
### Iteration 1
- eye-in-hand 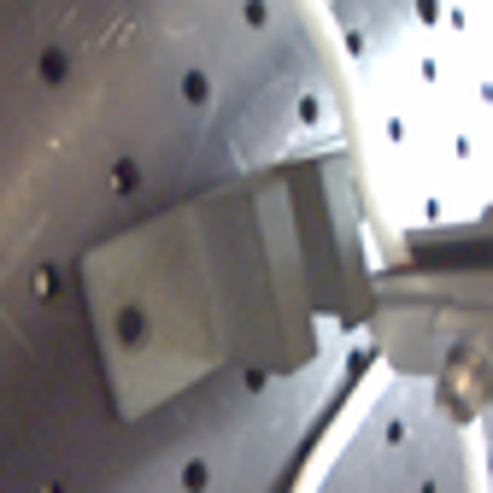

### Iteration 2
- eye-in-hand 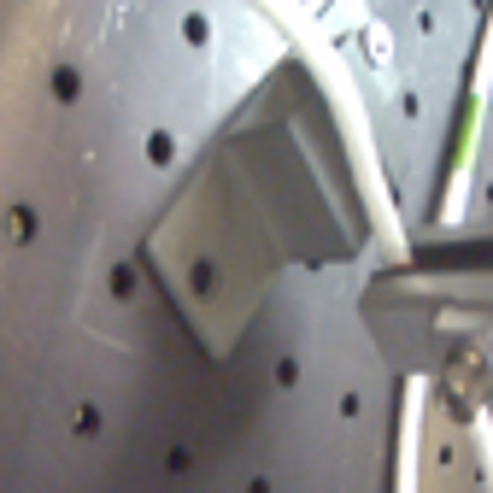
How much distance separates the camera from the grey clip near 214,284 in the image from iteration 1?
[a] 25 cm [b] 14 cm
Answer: b
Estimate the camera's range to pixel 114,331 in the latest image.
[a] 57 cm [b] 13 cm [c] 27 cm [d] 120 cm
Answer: b
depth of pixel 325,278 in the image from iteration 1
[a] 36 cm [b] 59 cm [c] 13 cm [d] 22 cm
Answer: c
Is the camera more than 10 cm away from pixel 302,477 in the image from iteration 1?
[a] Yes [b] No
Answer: a
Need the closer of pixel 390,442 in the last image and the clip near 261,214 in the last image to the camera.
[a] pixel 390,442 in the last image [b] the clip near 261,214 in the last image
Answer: b
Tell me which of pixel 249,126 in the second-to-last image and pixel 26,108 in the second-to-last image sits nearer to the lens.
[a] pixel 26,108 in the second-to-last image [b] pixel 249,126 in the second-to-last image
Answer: a
